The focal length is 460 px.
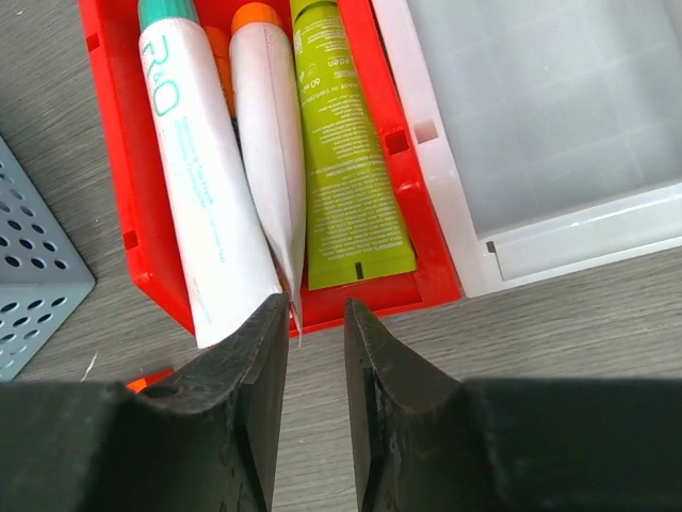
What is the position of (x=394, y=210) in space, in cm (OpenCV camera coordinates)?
(2.1, -1.8, 18.6)

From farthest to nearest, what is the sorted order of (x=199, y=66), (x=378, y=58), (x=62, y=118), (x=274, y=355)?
(x=62, y=118)
(x=199, y=66)
(x=378, y=58)
(x=274, y=355)

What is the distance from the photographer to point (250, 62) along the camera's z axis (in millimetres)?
206

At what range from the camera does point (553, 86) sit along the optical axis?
20.9 centimetres

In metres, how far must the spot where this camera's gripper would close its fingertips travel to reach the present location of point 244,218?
0.052

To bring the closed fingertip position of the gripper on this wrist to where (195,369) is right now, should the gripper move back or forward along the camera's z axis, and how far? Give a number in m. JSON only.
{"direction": "back", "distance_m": 0.062}

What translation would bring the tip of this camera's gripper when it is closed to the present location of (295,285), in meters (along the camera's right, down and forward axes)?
(-0.008, -0.006, 0.023)

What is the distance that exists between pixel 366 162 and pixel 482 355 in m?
0.104

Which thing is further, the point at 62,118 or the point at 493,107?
the point at 62,118

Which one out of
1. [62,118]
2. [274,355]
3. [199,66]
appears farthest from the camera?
[62,118]

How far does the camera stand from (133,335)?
276mm

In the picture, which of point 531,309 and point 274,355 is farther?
point 531,309

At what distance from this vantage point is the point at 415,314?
0.740ft

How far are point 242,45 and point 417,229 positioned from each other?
0.408 ft

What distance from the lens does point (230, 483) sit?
0.209ft

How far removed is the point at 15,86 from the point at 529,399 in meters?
0.395

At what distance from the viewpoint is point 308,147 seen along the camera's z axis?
7.92 inches

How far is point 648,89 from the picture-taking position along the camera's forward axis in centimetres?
19.8

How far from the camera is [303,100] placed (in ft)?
0.678

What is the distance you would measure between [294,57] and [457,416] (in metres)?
0.211

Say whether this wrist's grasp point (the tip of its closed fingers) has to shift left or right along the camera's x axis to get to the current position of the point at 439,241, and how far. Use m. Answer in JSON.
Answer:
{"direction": "right", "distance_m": 0.043}

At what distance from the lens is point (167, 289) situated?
0.600 ft

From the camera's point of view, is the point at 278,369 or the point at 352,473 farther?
the point at 352,473

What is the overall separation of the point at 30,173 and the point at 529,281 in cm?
32.1

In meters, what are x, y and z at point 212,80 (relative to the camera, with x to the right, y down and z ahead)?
(-0.054, -0.074, 0.192)

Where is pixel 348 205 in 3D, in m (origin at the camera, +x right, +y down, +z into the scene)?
(0.003, -0.021, 0.192)
